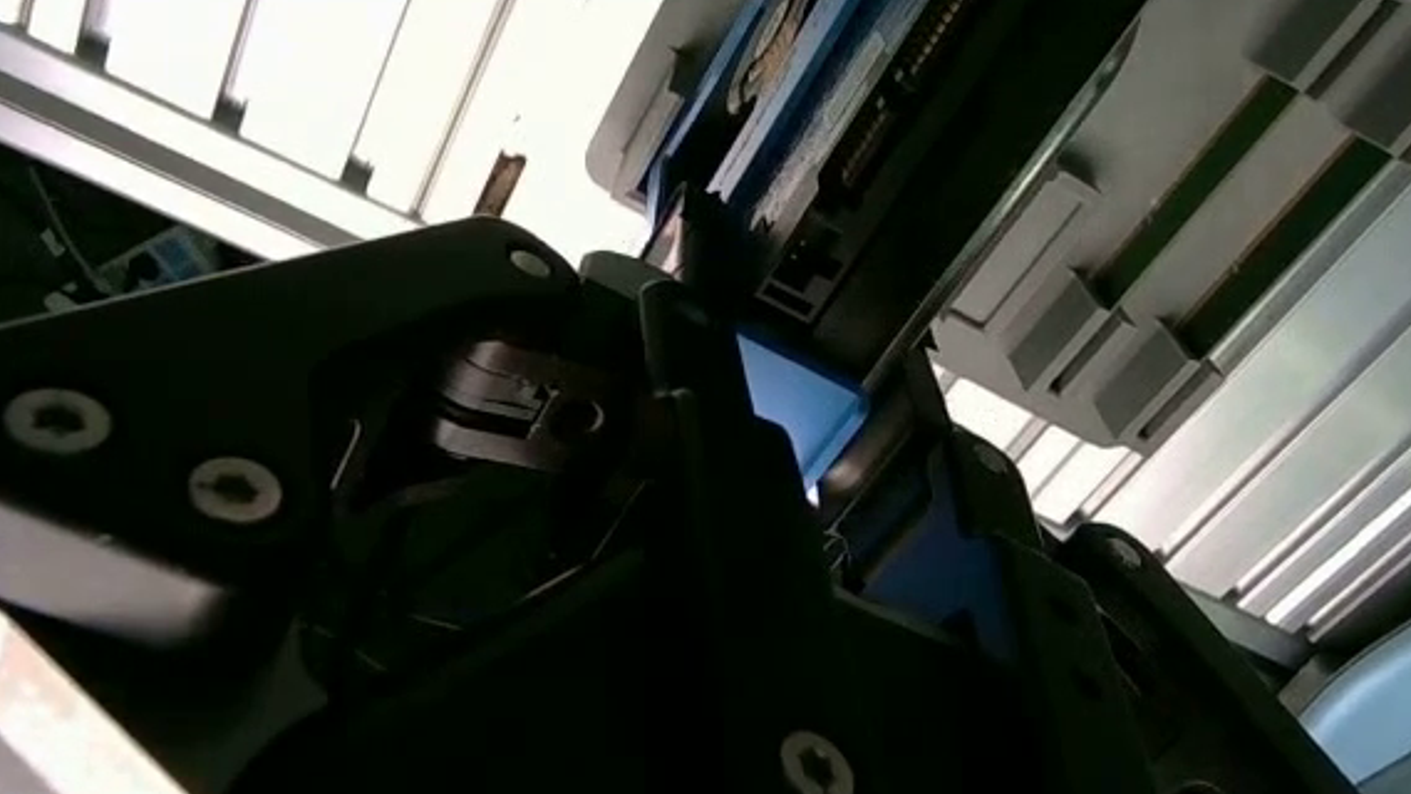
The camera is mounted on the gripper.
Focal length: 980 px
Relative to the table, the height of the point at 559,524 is 20.4 centimetres.
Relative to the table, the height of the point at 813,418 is 17.8 centimetres.
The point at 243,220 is 0.0 centimetres above the table.
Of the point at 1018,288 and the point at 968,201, the point at 968,201 is higher.
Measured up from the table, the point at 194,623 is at 23.9 centimetres.
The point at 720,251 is 15.6 centimetres above the table.
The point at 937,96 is 16.6 centimetres above the table.
